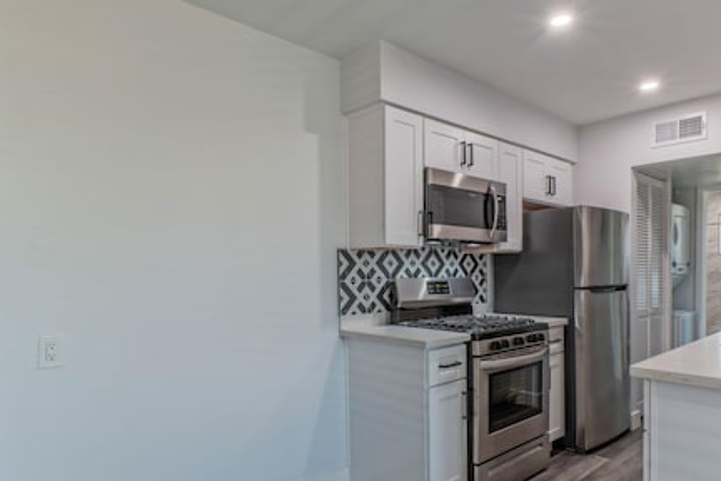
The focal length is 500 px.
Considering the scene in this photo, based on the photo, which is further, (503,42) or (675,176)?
(675,176)

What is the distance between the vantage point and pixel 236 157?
101 inches

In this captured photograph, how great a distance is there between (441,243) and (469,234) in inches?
7.7

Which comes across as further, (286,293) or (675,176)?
(675,176)

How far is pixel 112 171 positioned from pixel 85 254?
1.22 feet

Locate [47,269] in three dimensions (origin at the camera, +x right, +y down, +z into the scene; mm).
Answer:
(-1212, 119, 2015)

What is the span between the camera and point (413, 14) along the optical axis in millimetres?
2456

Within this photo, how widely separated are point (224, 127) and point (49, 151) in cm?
76

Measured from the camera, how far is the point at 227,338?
97.5 inches

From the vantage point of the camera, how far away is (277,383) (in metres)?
2.64

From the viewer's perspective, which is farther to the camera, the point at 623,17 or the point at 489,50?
the point at 489,50

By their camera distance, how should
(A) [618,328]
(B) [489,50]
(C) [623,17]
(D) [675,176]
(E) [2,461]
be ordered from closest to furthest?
(E) [2,461], (C) [623,17], (B) [489,50], (A) [618,328], (D) [675,176]

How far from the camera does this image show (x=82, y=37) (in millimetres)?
2154

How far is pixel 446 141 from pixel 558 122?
1.47 metres

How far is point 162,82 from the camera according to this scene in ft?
7.74

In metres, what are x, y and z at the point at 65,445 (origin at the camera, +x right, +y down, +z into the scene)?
(-1.17, 0.82, 2.02)

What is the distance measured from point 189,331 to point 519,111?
8.97 ft

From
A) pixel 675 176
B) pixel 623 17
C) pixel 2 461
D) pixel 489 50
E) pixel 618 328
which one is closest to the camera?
pixel 2 461

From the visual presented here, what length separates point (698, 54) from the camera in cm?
278

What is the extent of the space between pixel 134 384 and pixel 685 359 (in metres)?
2.19

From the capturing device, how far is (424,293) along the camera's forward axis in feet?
11.0

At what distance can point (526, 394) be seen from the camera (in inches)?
118

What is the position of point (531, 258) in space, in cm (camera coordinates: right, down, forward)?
(128, 13, 363)
